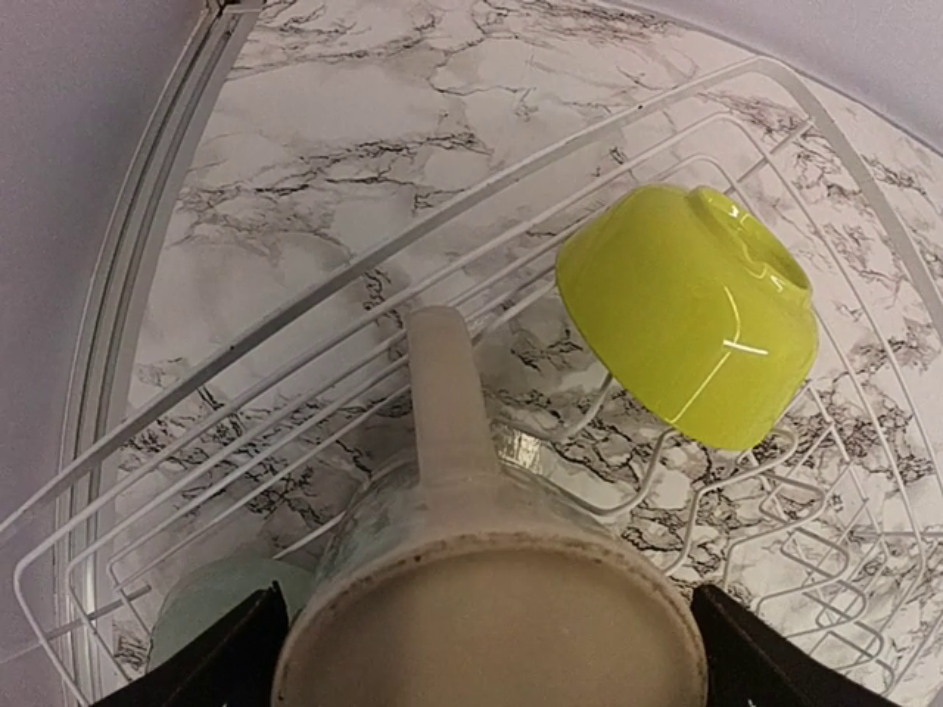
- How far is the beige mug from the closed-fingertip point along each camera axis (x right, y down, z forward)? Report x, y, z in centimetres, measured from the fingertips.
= [-0.3, -1.8, -2.2]
